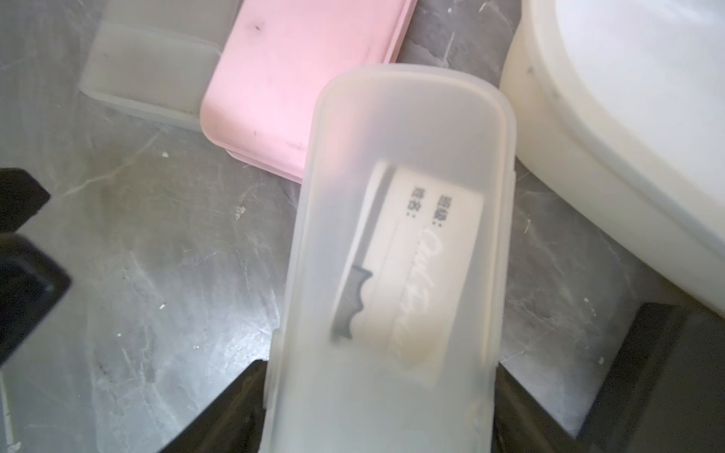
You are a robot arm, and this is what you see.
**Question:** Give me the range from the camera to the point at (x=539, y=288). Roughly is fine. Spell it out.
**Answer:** Seventeen centimetres

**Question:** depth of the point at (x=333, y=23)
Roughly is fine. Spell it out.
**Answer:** Fifteen centimetres

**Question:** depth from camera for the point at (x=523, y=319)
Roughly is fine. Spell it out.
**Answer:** Seventeen centimetres

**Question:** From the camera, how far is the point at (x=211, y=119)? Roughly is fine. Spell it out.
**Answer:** Fourteen centimetres

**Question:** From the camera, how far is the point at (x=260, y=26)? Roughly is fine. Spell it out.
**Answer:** Fifteen centimetres

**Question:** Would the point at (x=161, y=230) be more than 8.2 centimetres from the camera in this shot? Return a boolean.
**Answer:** True

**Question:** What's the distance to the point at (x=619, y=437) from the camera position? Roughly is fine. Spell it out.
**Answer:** Fourteen centimetres

